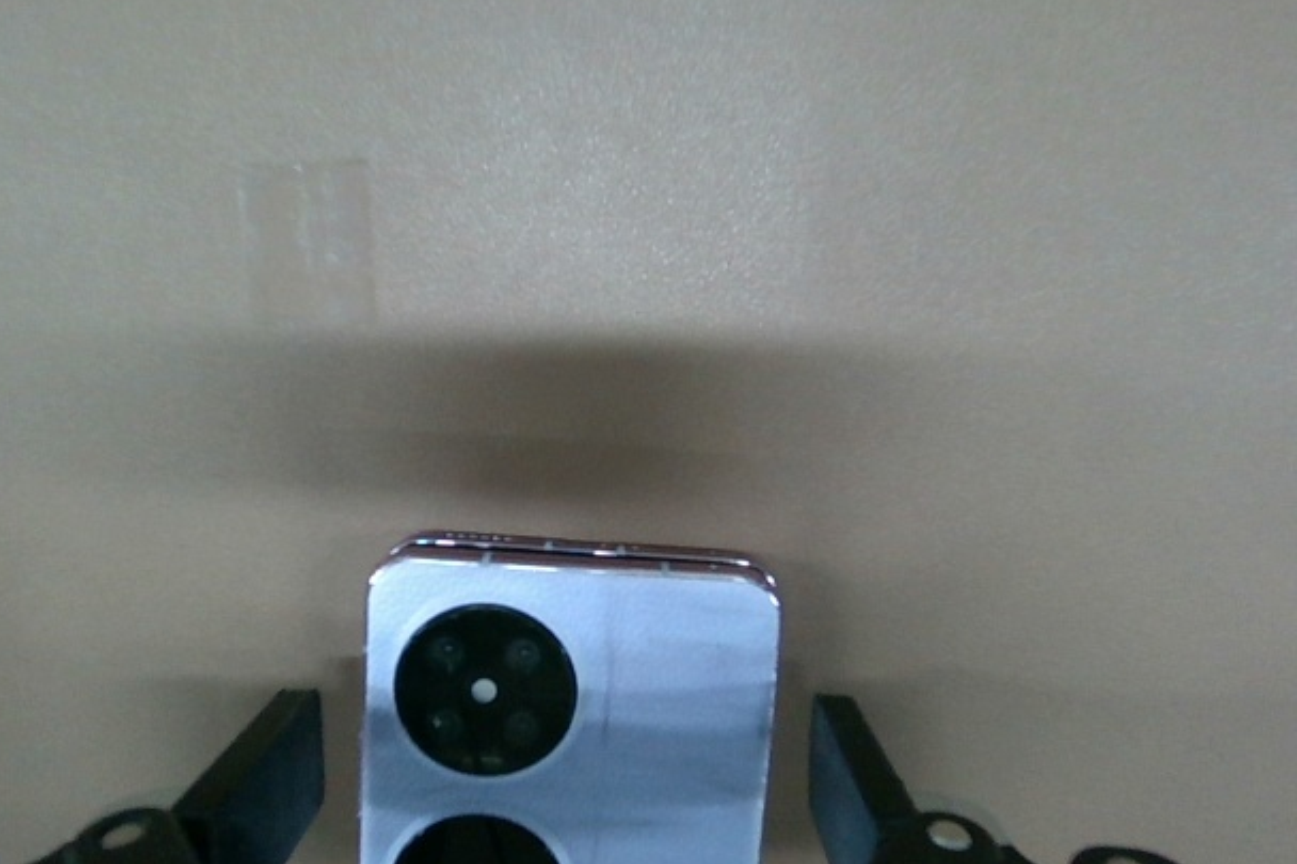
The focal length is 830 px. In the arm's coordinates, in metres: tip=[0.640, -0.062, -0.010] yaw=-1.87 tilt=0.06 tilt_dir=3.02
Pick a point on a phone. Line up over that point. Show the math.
Phone: at (634, 709)
Spot straight below the gripper: (569, 712)
Error right in the image ≈ 0.012 m
Error up in the image ≈ 0.012 m
Image right, in the arm's axes = (cos(yaw), sin(yaw)) = (cos(-1.87), sin(-1.87)) = (-0.295, -0.956)
Image up, in the arm's axes = (-sin(yaw), cos(yaw)) = (0.956, -0.295)
Move = error right × image right + error up × image up = 0.012 × (-0.295, -0.956) + 0.012 × (0.956, -0.295) = (0.008, -0.015) m
Target = tip + move = (0.640, -0.062) + (0.008, -0.015) = (0.648, -0.077) m
Distance to move = √(0.008² + (-0.015)²) = 0.017 m
Lined up already (within 0.02 m)? 0.017 < 0.02, so yes
